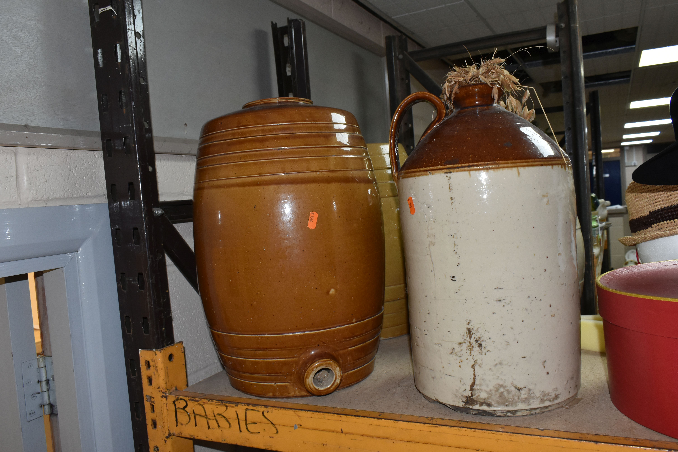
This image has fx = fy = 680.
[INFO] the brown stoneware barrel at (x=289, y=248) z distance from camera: 83.9 cm
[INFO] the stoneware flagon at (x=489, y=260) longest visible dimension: 38.8 cm
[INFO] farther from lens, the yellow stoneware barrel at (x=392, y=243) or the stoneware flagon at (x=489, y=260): the yellow stoneware barrel
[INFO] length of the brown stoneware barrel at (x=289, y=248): 37.6 cm
